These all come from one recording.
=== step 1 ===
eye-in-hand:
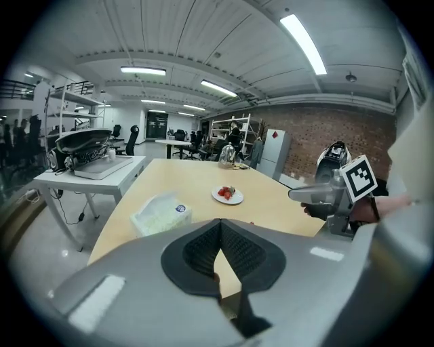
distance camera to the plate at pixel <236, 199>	457 mm
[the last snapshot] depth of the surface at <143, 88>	2851 mm
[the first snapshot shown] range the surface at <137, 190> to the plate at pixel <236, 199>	449 mm
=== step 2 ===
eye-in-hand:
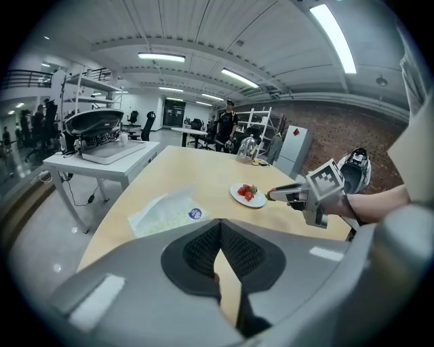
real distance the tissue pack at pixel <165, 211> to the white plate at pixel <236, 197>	267 mm
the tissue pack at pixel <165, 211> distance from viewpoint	149 mm
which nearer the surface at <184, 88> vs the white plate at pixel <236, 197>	the white plate at pixel <236, 197>
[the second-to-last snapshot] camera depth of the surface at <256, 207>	418 mm
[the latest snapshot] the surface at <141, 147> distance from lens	599 mm
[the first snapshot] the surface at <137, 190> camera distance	379 mm
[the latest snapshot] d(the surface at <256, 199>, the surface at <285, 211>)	127 mm
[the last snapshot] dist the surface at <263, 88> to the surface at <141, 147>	4016 mm
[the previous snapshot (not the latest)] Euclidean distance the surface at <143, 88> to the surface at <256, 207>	5260 mm
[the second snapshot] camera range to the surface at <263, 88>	2760 mm
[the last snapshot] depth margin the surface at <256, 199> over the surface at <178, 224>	243 mm
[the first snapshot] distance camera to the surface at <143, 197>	350 mm
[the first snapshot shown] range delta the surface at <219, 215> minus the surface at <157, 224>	172 mm
